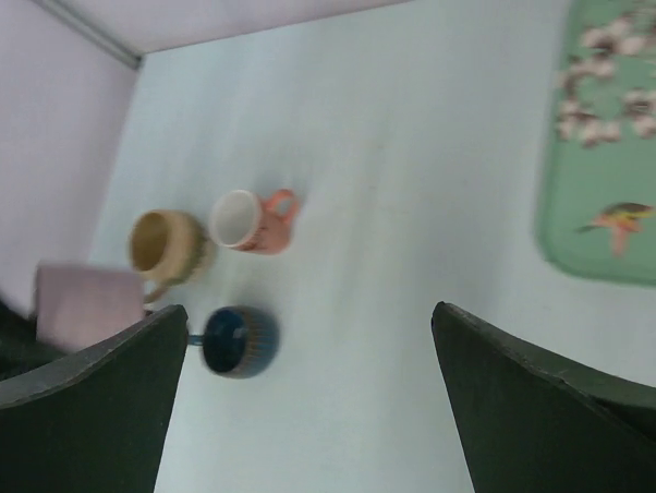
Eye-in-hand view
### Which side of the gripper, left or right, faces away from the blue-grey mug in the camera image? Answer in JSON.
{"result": "right"}

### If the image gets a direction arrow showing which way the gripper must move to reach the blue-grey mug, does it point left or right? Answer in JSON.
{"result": "left"}

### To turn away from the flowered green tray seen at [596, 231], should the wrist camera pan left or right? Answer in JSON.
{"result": "left"}

